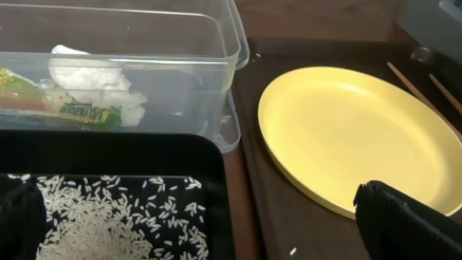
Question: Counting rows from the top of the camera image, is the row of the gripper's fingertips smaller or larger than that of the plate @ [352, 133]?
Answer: Larger.

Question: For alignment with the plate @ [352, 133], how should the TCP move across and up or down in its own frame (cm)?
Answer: 14.8 cm to the right and 11.9 cm down.

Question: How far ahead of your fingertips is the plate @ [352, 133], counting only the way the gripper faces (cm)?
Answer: ~20.2 cm.

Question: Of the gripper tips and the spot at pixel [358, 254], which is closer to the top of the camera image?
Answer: The gripper tips.

